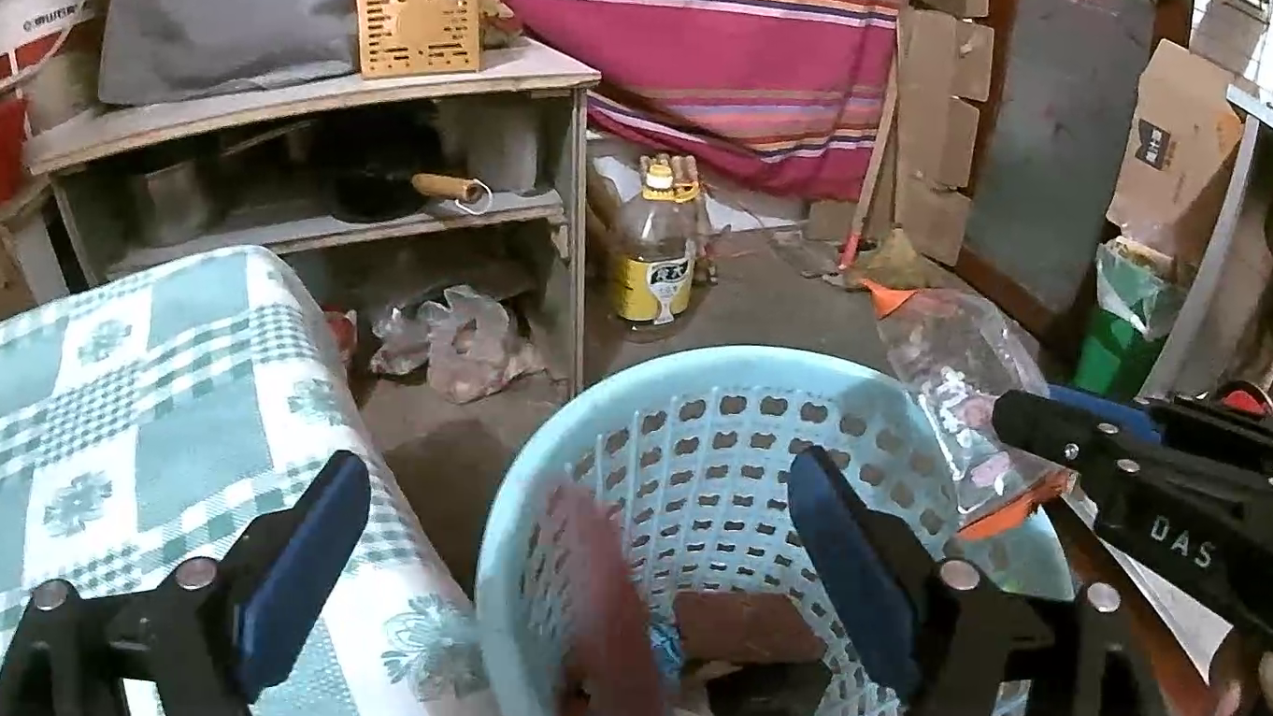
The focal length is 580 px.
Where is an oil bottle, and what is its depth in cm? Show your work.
Location: (656, 228)
Edge pixels: (650, 331), (661, 156)
Size in pixels = √((661 - 650)² + (331 - 156)²) = 175 px
Physical size ≈ 33.3 cm
Distance from the camera = focal length × physical size / size in pixels = 580 × 33.3 / 175 = 110.4 cm
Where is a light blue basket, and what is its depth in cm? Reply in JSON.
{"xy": [693, 443], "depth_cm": 30.0}
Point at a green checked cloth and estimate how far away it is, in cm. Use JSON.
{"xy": [100, 439], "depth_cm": 23.4}
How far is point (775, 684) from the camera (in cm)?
27.6
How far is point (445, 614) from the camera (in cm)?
18.0
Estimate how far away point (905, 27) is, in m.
1.246
